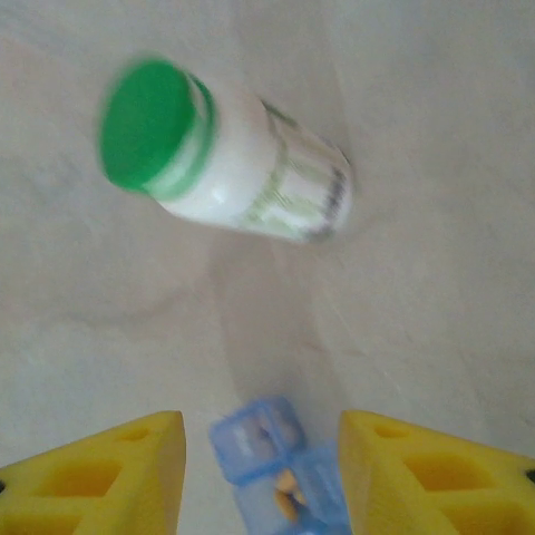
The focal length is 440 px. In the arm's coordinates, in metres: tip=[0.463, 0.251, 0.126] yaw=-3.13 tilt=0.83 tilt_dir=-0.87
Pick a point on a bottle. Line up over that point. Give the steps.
Bottle: pixel (198, 145)
Going straight down, the gripper lands at: (415, 383)
Error right in the picture ≈ -0.027 m
Error up in the picture ≈ 0.075 m
Picture right, in the arm's axes = (cos(yaw), sin(yaw)) = (cos(-3.13), sin(-3.13)) = (-1.000, -0.012)
Picture up, in the arm's axes = (-sin(yaw), cos(yaw)) = (0.012, -1.000)
Move = error right × picture right + error up × picture up = -0.027 × (-1.000, -0.012) + 0.075 × (0.012, -1.000) = (0.028, -0.075) m
Goal = tip + move = (0.463, 0.251) + (0.028, -0.075) = (0.491, 0.176) m
Length of the move = √(0.028² + (-0.075)²) = 0.080 m
Lined up to begin with (within 0.02 m)? 0.080 ≥ 0.02, so no
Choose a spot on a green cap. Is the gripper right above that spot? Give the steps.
Green cap: pixel (152, 114)
Going straight down, the gripper lands at: (415, 383)
Error right in the picture ≈ -0.038 m
Error up in the picture ≈ 0.084 m
Picture right, in the arm's axes = (cos(yaw), sin(yaw)) = (cos(-3.13), sin(-3.13)) = (-1.000, -0.012)
Picture up, in the arm's axes = (-sin(yaw), cos(yaw)) = (0.012, -1.000)
Move = error right × picture right + error up × picture up = -0.038 × (-1.000, -0.012) + 0.084 × (0.012, -1.000) = (0.039, -0.084) m
Goal = tip + move = (0.463, 0.251) + (0.039, -0.084) = (0.502, 0.167) m
Length of the move = √(0.039² + (-0.084)²) = 0.093 m
Lined up (within 0.02 m)? 0.093 ≥ 0.02, so no
